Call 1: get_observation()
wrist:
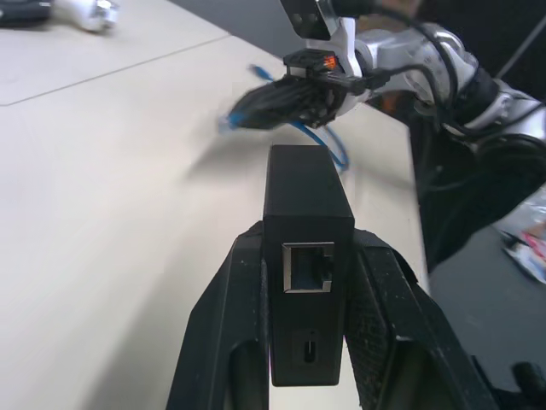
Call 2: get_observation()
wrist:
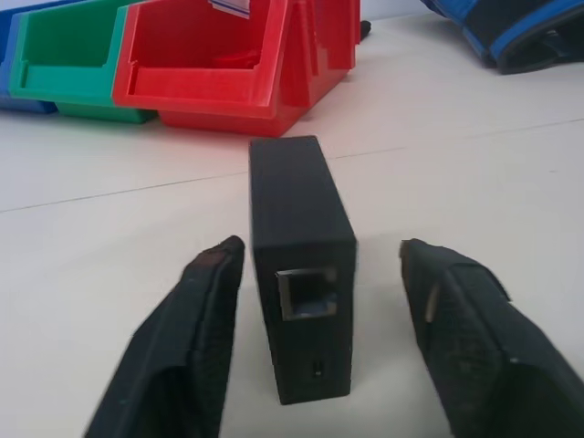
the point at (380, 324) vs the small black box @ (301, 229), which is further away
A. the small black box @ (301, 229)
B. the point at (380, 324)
B

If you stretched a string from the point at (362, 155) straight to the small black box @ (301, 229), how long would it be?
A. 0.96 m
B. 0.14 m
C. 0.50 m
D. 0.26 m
B

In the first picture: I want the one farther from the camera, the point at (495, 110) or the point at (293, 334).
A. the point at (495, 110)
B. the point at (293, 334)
A

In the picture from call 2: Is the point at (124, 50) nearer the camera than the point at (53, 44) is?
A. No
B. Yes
B

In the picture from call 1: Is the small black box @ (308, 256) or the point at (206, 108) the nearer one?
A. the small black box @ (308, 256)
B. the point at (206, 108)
A

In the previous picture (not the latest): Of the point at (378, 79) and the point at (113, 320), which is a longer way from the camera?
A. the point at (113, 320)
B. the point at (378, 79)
B

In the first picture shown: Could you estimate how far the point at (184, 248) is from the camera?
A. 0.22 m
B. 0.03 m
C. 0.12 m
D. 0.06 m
A

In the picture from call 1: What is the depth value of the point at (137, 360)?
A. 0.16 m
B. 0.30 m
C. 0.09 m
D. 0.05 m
A

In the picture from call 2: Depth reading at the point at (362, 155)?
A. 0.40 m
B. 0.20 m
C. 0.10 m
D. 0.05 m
B

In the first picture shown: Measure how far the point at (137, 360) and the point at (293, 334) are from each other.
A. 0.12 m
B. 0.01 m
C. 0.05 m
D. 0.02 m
A

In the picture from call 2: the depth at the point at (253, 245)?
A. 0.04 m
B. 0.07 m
B

